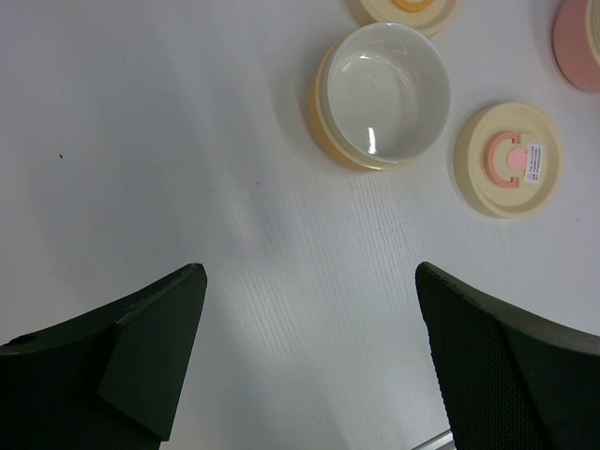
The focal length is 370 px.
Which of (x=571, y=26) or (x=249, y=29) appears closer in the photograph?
(x=249, y=29)

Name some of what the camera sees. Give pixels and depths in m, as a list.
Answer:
- lid (508, 158): 0.356 m

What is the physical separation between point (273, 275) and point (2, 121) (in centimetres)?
23.3

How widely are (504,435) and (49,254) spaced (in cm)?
30.8

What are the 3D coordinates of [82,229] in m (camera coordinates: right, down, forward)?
(-0.172, 0.003, 0.280)

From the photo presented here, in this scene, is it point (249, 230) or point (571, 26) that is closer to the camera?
point (249, 230)

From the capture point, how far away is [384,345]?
1.144 feet

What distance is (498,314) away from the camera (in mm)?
91

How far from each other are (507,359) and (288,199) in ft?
0.826

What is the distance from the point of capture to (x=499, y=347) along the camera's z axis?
0.083 m

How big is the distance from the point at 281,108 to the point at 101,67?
0.467 feet

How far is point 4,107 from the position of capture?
26.4cm

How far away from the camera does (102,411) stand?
78 millimetres

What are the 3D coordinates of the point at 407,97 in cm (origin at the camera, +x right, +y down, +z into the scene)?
(9.3, -11.5, 32.9)

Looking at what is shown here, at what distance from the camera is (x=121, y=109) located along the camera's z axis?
0.283 metres

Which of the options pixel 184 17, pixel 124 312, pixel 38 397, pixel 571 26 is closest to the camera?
pixel 38 397

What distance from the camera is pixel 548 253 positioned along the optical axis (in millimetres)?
395

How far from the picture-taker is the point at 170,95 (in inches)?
11.48
